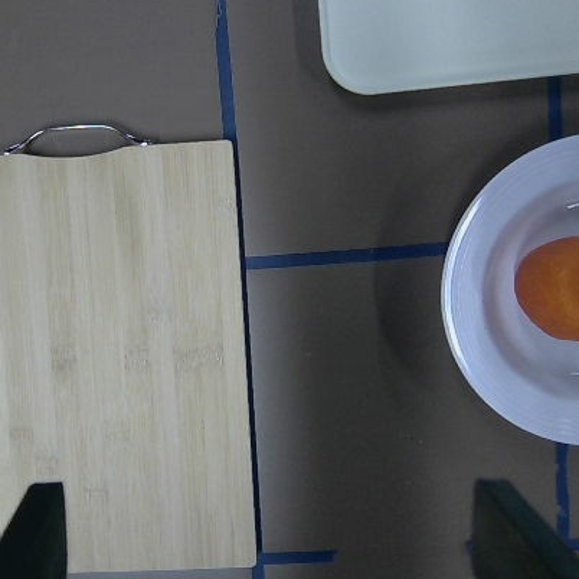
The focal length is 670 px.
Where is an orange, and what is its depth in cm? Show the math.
Pixel: (576, 284)
Endpoints: (576, 236), (576, 340)
Apparent size = 340 - 236 = 104 px
Physical size ≈ 7.1 cm
Depth = focal length * physical size / apparent size = 670 * 7.1 / 104 = 45.7 cm
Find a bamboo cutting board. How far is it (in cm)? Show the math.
Pixel: (84, 274)
Endpoints: (76, 157), (105, 570)
Apparent size = sqrt((105 - 76)^2 + (570 - 157)^2) = 414 px
Physical size ≈ 32.9 cm
Depth = focal length * physical size / apparent size = 670 * 32.9 / 414 = 53.2 cm
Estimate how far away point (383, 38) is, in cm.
49.4
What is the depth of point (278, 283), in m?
0.52
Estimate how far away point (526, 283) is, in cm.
47.8
